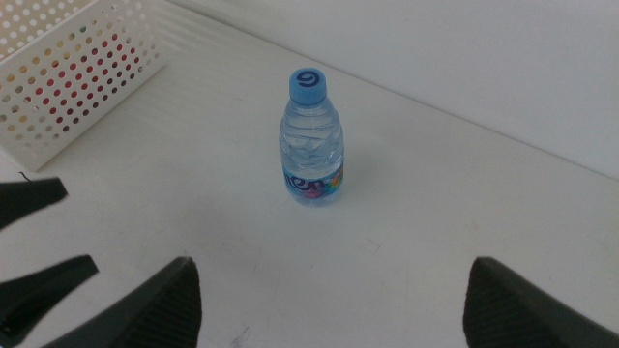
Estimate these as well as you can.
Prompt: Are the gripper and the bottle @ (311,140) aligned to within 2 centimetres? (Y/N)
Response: N

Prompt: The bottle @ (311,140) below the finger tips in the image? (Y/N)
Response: N

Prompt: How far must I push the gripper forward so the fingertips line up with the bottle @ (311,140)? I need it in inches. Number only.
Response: 11.0

